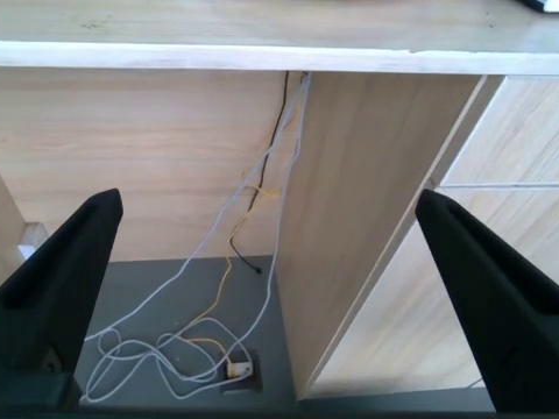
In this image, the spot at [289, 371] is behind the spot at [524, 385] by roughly 96.6 cm.
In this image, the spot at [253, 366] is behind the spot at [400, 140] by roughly 55.2 cm.
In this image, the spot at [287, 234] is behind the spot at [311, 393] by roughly 14.4 cm.
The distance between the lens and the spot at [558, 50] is 34.6 cm.
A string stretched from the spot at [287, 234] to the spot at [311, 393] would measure 40.2 cm.
